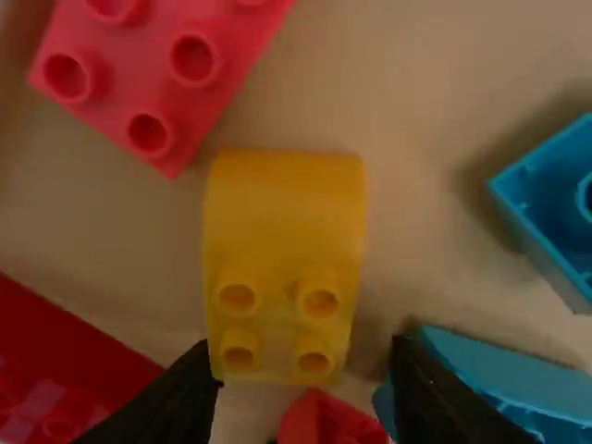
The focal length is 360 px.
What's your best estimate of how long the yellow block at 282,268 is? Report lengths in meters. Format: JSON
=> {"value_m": 0.054}
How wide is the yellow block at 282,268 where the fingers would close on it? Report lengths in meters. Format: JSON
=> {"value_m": 0.032}
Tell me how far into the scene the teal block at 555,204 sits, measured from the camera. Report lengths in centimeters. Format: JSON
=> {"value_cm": 7.2}
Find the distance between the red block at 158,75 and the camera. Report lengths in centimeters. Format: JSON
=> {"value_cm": 6.8}
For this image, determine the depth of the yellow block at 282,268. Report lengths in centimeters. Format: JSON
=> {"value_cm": 7.2}
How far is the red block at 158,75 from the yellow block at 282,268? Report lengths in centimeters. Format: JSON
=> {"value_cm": 4.4}
